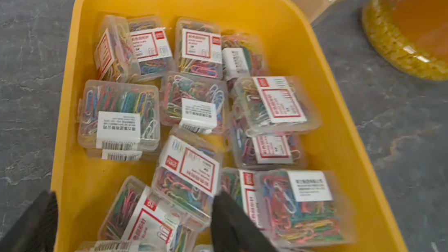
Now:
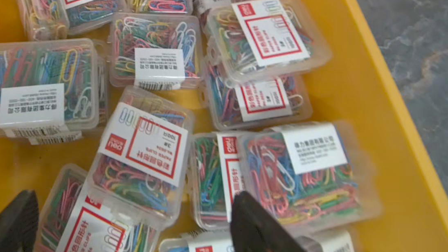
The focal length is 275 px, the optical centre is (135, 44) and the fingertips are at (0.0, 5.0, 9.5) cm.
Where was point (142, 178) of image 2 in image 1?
[189, 190]
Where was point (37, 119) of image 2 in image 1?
[122, 135]
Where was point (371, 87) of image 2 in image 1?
[349, 151]
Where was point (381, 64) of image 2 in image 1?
[353, 132]
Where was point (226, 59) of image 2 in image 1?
[248, 114]
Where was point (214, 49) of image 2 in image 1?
[239, 107]
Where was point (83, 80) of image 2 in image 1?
[148, 115]
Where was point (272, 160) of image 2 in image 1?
[280, 191]
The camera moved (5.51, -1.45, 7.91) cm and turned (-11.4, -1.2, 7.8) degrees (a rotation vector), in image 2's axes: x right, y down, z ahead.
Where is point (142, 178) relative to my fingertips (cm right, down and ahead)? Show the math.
Match in image 1: (189, 190)
Lens distortion: small
With the camera's turn undone = (189, 190) rotated by (11.4, 1.2, -7.8) degrees = (205, 118)
Parallax in x = 205 - 142 = 63 px
Pixels from centre = 205 - 135 = 70 px
Depth = (focal length * move right - pixels from centre * move ahead) / parallax = (275 * 5.51 - 70 * 7.91) / 63 = (1515.25 - 553.7) / 63 = 961.55 / 63 = 15.3 cm
Right of the camera ≈ 0.4 cm
Down from the camera ≈ 7.0 cm
Offset = (right, down, depth) - fingertips = (0.4, 7.0, 15.3) - (0.0, 5.0, 9.5) = (0.4, 2.0, 5.8) cm
Between the fingers? no
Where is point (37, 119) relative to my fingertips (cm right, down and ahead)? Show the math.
Match in image 1: (122, 135)
Lens distortion: small
With the camera's turn undone = (122, 135) rotated by (11.4, 1.2, -7.8) degrees = (137, 78)
Parallax in x = 137 - 37 = 100 px
Pixels from centre = 137 - 135 = 2 px
Depth = (focal length * move right - pixels from centre * move ahead) / parallax = (275 * 5.51 - 2 * 7.91) / 100 = (1515.25 - 15.82) / 100 = 1499.43 / 100 = 15.0 cm
Right of the camera ≈ -5.3 cm
Down from the camera ≈ 3.8 cm
Offset = (right, down, depth) - fingertips = (-5.3, 3.8, 15.0) - (0.0, 5.0, 9.5) = (-5.3, -1.2, 5.5) cm
Between the fingers? no
